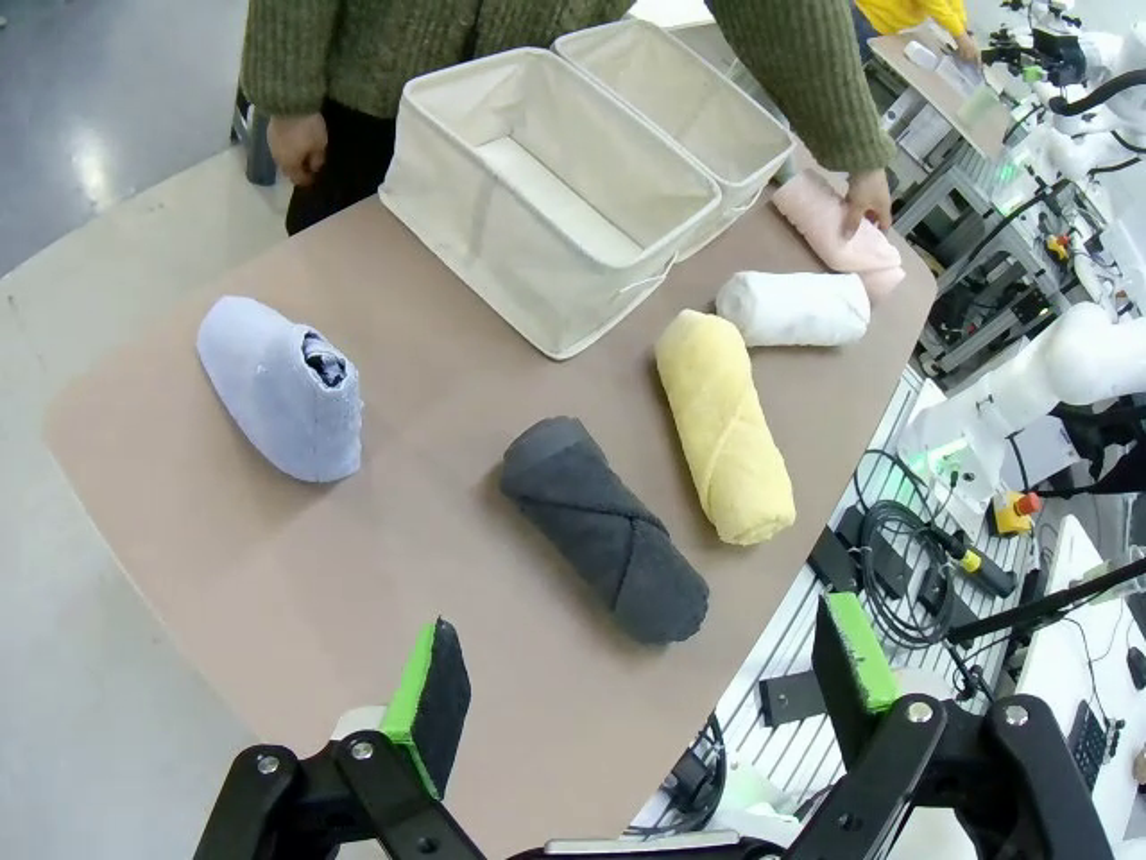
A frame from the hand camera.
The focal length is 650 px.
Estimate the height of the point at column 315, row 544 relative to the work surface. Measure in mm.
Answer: approximately 0 mm
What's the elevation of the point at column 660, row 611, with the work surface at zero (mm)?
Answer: approximately 64 mm
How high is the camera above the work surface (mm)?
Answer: approximately 504 mm
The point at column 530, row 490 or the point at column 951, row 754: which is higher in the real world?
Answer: the point at column 951, row 754
